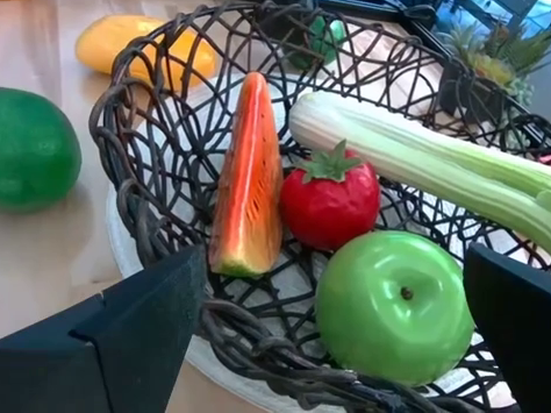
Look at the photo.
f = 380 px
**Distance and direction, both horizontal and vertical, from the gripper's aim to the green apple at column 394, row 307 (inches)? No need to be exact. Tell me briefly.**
That's 1 inch to the right and 2 inches down.

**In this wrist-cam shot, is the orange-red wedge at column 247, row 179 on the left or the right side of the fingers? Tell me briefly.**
Left.

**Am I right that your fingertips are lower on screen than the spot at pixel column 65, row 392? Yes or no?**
No.

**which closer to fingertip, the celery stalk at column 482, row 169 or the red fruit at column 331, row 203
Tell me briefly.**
It would be the red fruit.

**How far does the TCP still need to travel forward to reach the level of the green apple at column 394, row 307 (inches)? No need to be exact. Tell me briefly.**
2 inches ahead.

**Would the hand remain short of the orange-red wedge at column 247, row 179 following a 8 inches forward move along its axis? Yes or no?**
No.

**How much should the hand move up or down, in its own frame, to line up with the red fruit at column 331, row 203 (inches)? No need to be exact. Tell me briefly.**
You'd move 1 inch down.

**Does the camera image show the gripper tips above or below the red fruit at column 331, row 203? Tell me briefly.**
The gripper tips appear below the red fruit at column 331, row 203 in the camera image.

